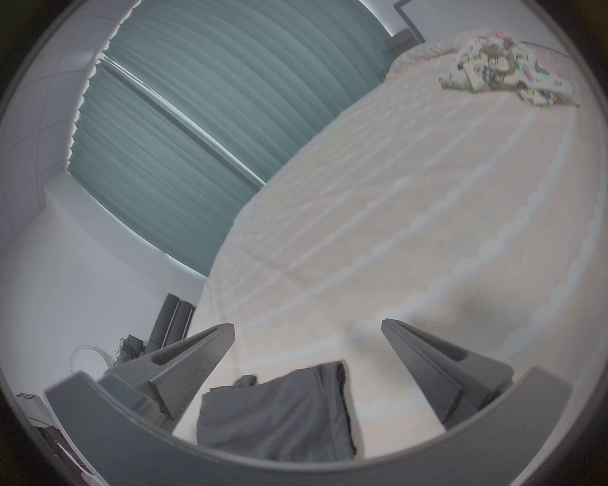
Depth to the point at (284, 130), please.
That's 119.1 cm.
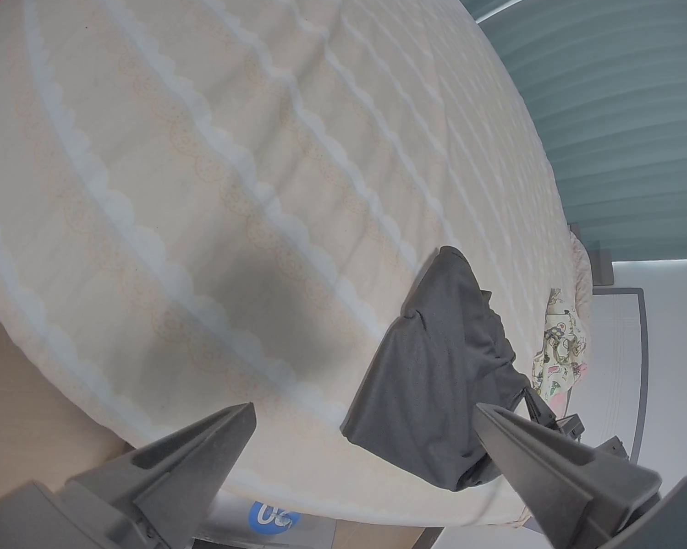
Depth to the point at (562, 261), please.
That's 72.6 cm.
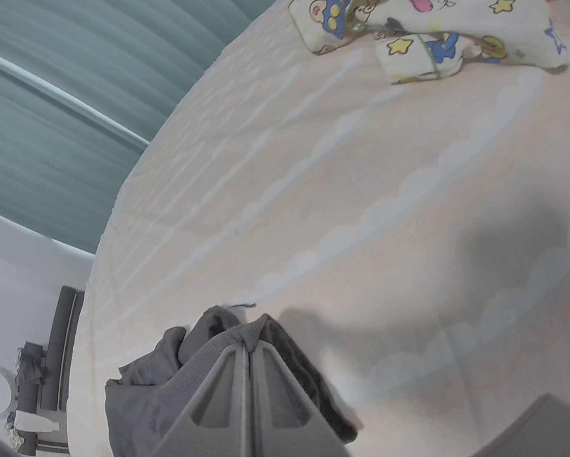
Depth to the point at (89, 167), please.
That's 121.8 cm.
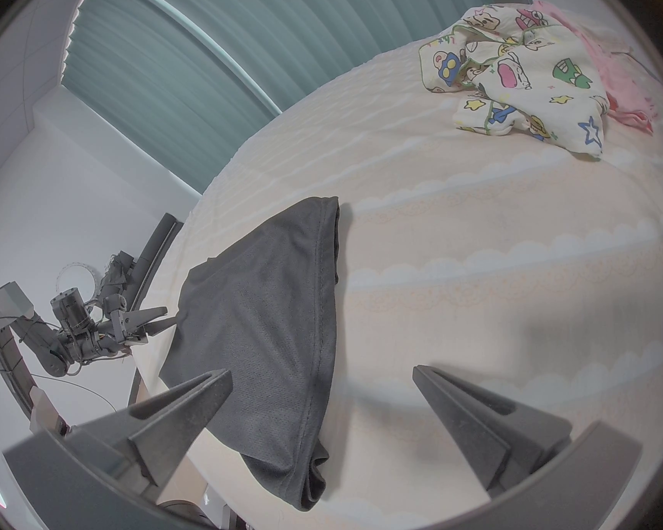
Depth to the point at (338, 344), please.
That's 13.4 cm.
